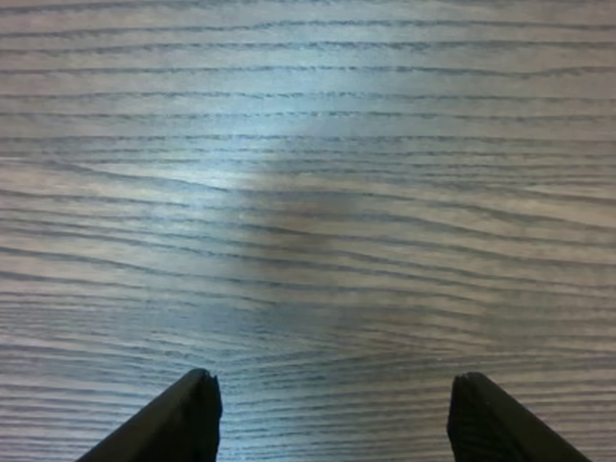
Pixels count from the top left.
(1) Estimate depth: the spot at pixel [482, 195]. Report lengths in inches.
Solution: The depth is 8.0 inches.
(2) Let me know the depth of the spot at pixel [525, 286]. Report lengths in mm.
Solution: Estimated at 209 millimetres.
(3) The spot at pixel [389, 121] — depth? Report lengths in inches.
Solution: The camera is 7.8 inches from the spot at pixel [389, 121].
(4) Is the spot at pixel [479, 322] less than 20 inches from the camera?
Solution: Yes
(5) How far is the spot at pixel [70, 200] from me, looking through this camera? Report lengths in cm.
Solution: I'd say 19.8 centimetres.
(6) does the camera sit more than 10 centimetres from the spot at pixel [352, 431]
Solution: Yes
